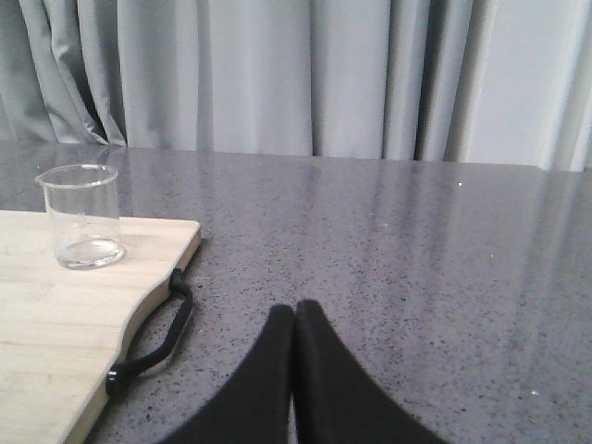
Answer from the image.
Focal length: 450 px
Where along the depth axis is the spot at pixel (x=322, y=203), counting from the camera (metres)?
0.512 meters.
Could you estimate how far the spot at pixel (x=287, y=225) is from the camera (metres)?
0.448 meters.
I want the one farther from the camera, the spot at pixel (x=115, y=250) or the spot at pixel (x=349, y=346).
The spot at pixel (x=115, y=250).
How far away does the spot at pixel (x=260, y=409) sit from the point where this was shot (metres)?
0.070 meters.
